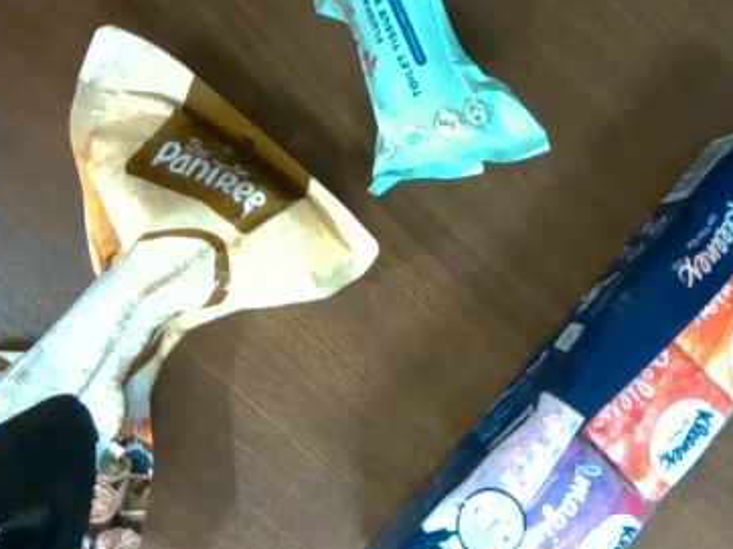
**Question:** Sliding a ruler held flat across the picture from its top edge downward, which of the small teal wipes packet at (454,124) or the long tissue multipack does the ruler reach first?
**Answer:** the small teal wipes packet

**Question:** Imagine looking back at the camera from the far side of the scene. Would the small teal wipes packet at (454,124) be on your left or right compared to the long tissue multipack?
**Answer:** right

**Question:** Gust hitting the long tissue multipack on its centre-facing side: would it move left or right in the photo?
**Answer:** right

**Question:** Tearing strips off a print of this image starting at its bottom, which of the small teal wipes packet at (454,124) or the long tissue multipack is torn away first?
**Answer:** the long tissue multipack

